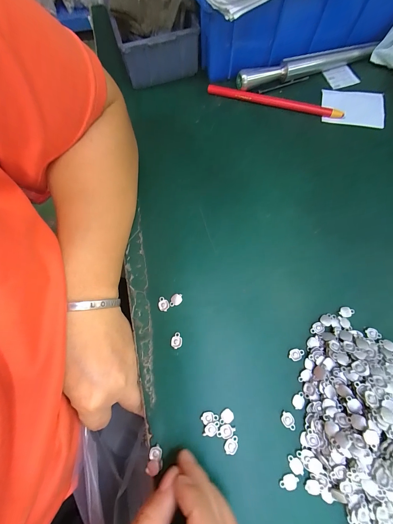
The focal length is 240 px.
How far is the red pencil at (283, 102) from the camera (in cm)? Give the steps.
Edges: (206, 88), (343, 116)
Physical span across the line of sight ~ 17.6 cm
Apparent span = sqrt((343 - 206)**2 + (116 - 88)**2) = 140 px
Distance = focal length * physical span / apparent span = 240 * 17.6 / 140 = 30.2 cm
